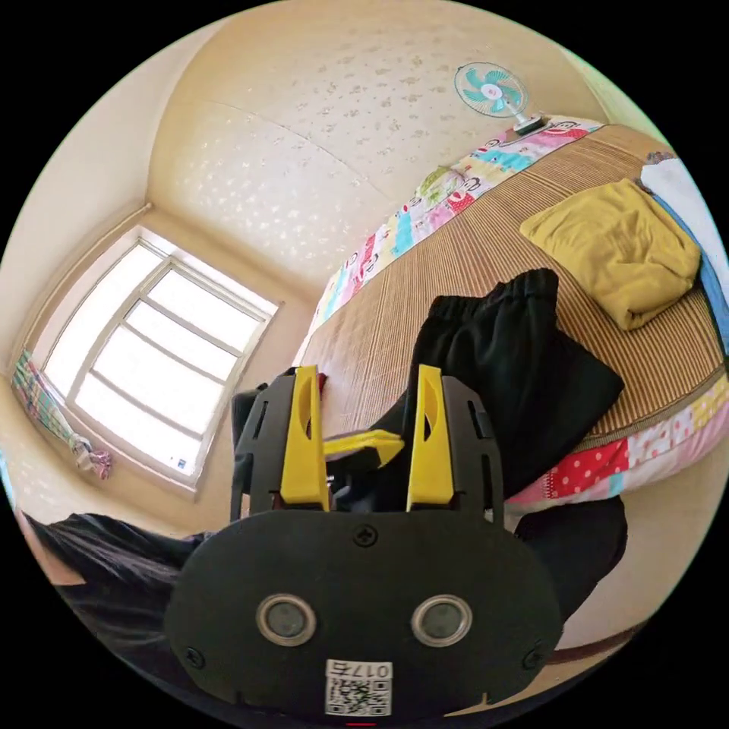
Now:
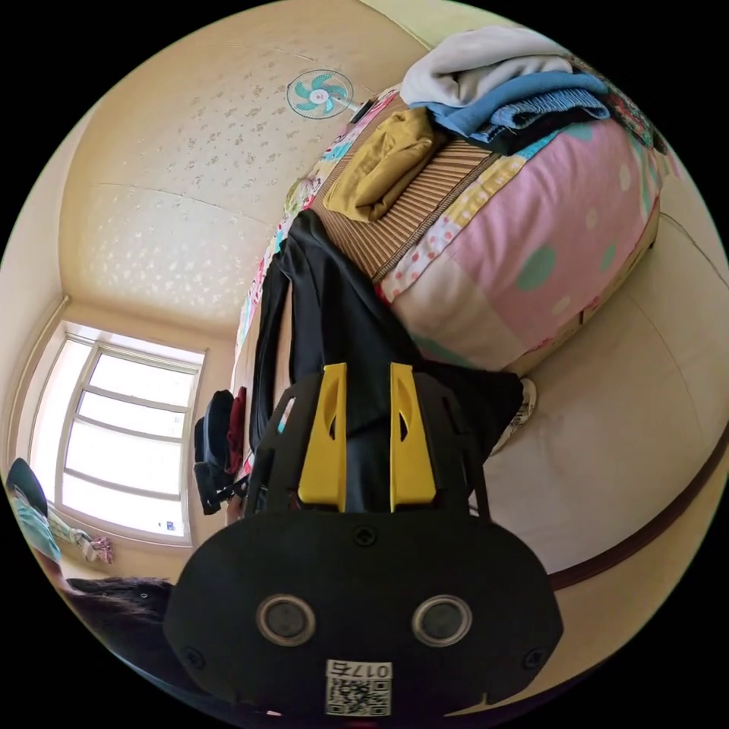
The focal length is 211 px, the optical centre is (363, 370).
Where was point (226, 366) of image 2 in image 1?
[297, 328]
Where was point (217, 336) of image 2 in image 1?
[297, 293]
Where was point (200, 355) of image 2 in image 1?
[274, 306]
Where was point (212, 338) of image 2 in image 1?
[291, 293]
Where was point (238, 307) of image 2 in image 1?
[329, 272]
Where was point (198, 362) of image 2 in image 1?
[269, 312]
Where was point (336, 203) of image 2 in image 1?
[579, 259]
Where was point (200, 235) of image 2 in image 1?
[315, 186]
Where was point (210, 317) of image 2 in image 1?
[296, 272]
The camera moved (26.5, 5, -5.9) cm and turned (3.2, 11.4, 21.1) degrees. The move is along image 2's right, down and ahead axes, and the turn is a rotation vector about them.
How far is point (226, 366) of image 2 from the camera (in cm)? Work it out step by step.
In image 1: (297, 328)
Lens distortion: too large to triangulate
Depth by eye ≈ 193.1 cm
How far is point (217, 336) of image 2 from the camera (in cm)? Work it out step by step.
In image 1: (297, 293)
Lens distortion: too large to triangulate
Depth by eye ≈ 195.5 cm
